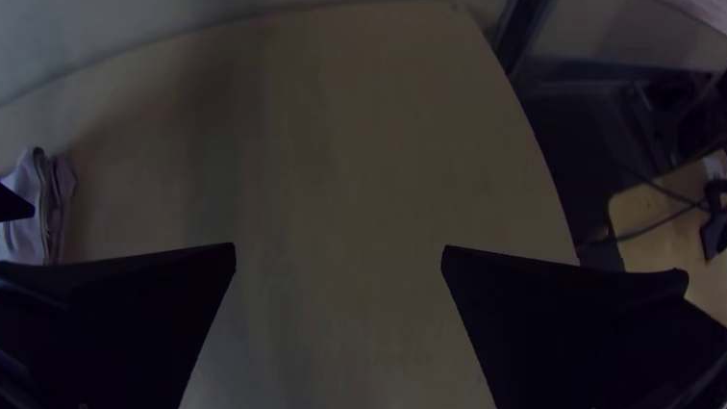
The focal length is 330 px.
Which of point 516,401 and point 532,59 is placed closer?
point 516,401

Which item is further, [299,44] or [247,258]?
[299,44]

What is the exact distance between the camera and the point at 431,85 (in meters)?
0.38

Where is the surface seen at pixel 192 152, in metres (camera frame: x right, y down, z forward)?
(-0.191, -0.055, 0.332)

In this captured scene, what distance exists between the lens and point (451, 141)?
352 millimetres

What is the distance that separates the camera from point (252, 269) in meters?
0.30

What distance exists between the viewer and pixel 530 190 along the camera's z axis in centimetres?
33.8

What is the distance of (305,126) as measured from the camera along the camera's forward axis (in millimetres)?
349

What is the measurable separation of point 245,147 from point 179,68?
6.87 inches

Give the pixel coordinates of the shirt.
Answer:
(23,229)

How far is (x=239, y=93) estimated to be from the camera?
36.0 cm

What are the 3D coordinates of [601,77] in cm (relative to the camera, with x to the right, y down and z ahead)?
(69.1, -33.5, 71.2)

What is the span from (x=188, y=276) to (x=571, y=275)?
9.1 cm

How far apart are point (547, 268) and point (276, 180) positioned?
0.29m

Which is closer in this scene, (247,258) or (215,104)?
(247,258)

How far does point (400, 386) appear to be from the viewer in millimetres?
270

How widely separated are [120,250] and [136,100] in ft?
0.68

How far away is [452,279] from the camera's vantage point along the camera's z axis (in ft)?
0.34
